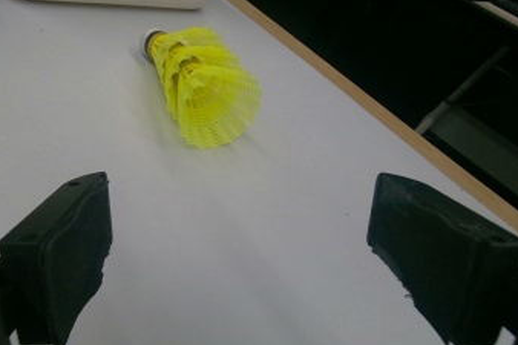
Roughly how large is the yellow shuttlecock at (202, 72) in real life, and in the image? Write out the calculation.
Actual size ≈ 9.6 cm
Endpoints: (184, 29), (232, 140)
Size in the image = √((232 - 184)² + (140 - 29)²) = 121 px
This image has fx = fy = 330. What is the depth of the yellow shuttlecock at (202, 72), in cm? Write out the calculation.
Distance = focal length × actual size / size in the image = 330 × 9.6 / 121 = 26.2 cm
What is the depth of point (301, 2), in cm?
140.2
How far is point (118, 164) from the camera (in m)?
0.216
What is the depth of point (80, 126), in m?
0.227
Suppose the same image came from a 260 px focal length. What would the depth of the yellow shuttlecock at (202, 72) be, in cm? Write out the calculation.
Distance = focal length × actual size / size in the image = 260 × 9.6 / 121 = 20.6 cm
